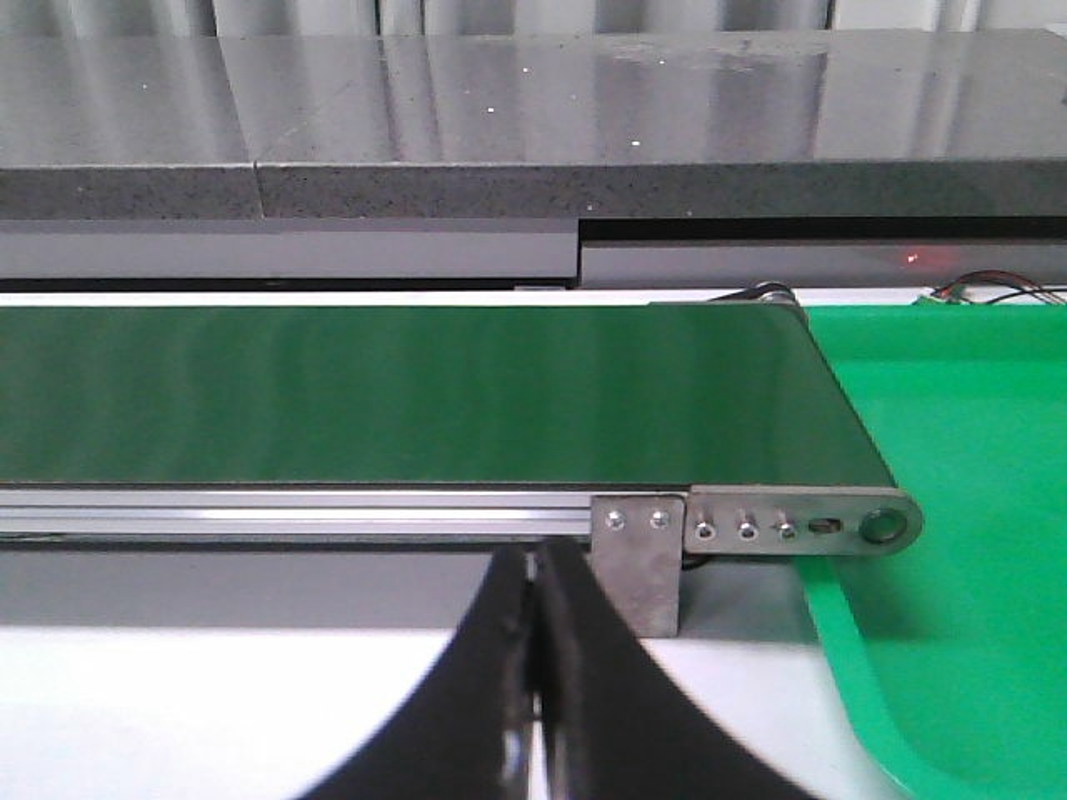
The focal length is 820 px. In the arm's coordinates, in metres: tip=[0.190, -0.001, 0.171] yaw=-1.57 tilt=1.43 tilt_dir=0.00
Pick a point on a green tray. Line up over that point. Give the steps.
Green tray: pixel (942, 634)
Spot straight below the gripper: below the picture
Gap right in the picture ~ 0.153 m
Gap up in the picture ~ 0.146 m
Picture right, in the arm's axes = (cos(yaw), sin(yaw)) = (cos(-1.57), sin(-1.57)) = (0.001, -1.000)
Picture up, in the arm's axes = (-sin(yaw), cos(yaw)) = (1.000, 0.001)
Move = gap right * picture right + gap up * picture up = 0.153 * (0.001, -1.000) + 0.146 * (1.000, 0.001) = (0.146, -0.153) m
Target = tip + move = (0.190, -0.001) + (0.146, -0.153) = (0.336, -0.154) m
Length of the move = sqrt(0.146**2 + (-0.153)**2) = 0.211 m
Lined up to begin with (within 0.02 m)? 0.211 >= 0.02, so no
